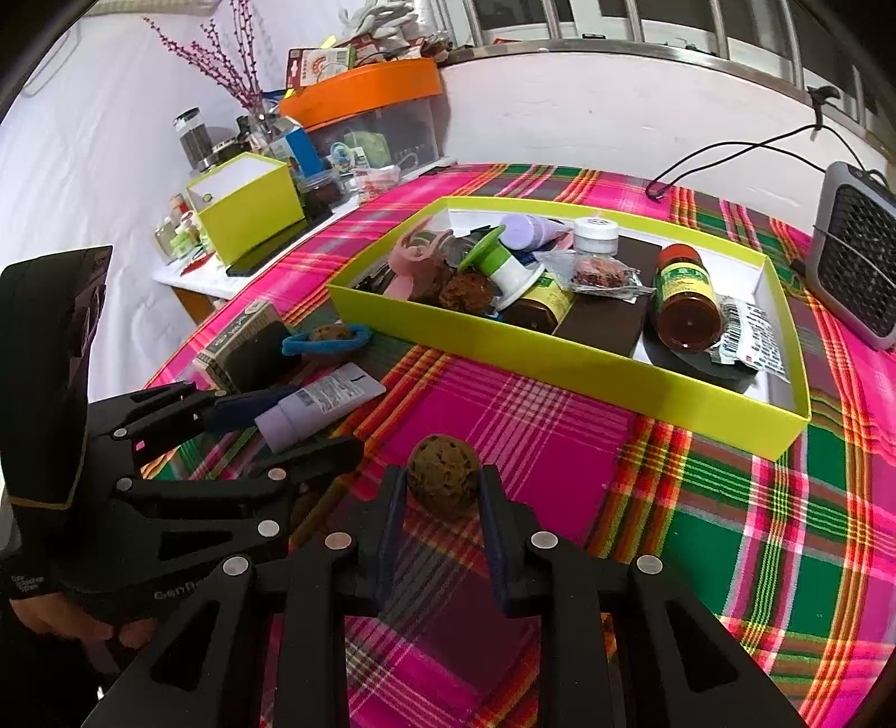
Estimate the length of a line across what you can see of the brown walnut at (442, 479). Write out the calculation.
True size ≈ 2.7 cm
Opposite edges: (431, 511), (456, 439)
Size in pixels = √((456 - 431)² + (511 - 439)²) = 76 px
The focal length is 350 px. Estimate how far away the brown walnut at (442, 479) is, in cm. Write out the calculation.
Distance = focal length · true size / size in pixels = 350 · 2.7 / 76 = 12.4 cm
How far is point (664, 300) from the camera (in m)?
0.12
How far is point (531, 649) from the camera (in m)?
0.09
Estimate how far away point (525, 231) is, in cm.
17.6
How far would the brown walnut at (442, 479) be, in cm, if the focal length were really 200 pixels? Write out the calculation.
Distance = focal length · true size / size in pixels = 200 · 2.7 / 76 = 7.1 cm
